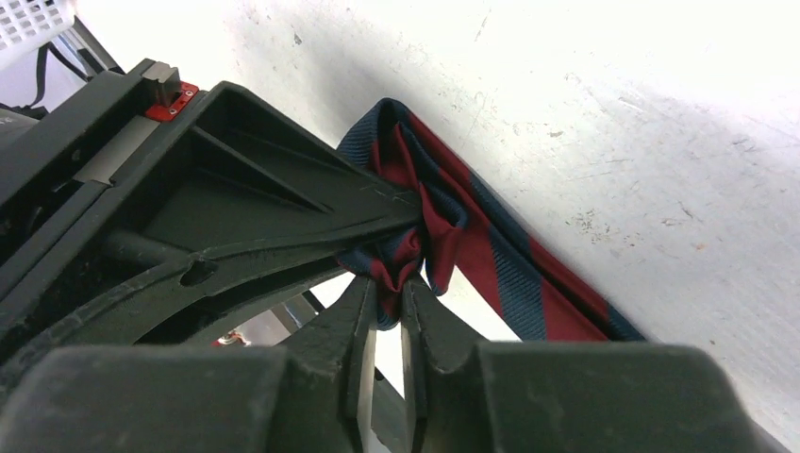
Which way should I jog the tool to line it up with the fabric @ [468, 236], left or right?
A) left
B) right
B)
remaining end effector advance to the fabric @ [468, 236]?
1.3 cm
